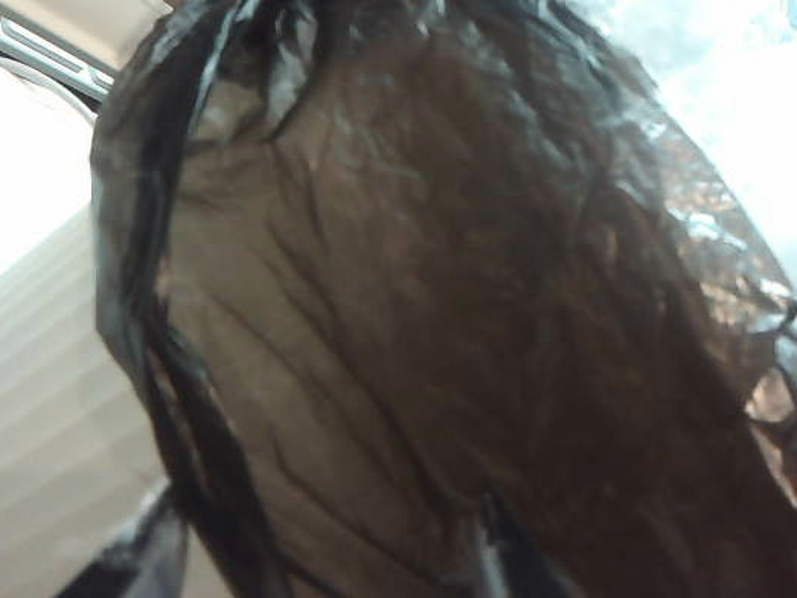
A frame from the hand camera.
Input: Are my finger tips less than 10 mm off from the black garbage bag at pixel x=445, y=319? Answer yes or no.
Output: no
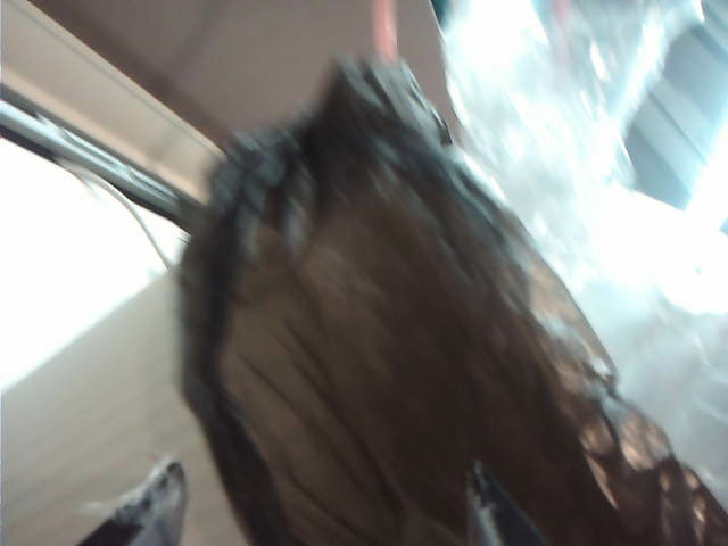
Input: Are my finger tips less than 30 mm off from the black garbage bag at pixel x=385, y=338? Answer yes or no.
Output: no
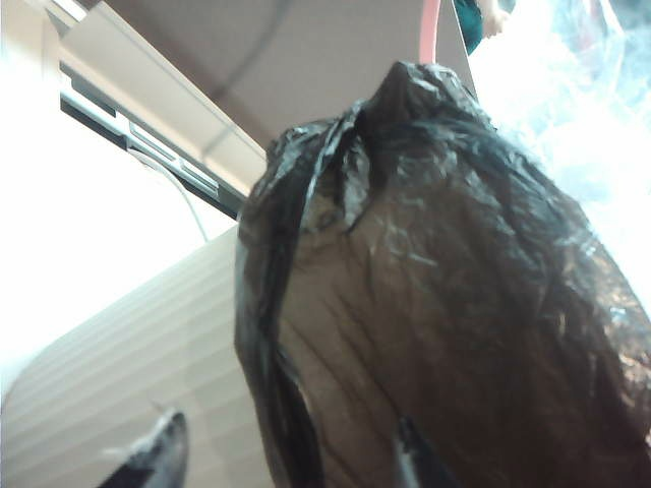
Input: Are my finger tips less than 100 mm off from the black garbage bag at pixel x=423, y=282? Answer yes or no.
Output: yes
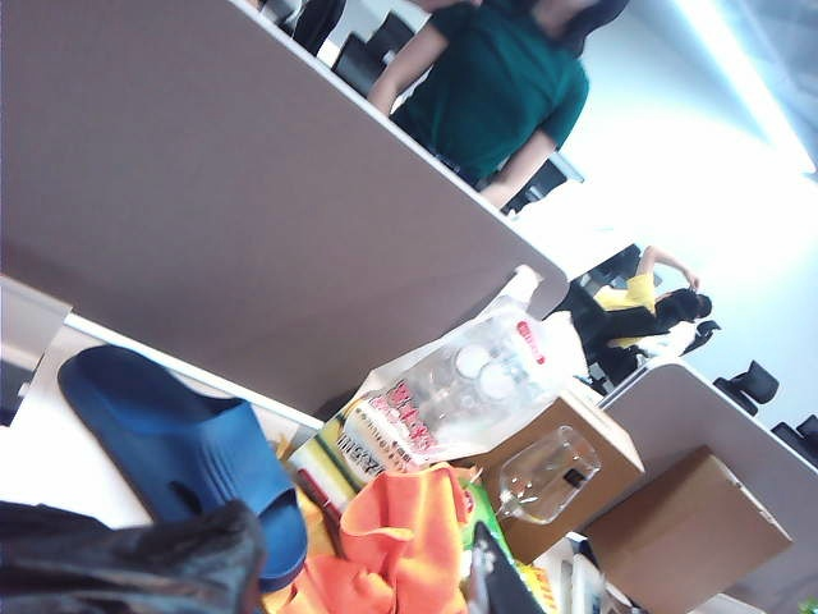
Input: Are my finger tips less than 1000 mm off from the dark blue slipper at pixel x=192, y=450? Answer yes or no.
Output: yes
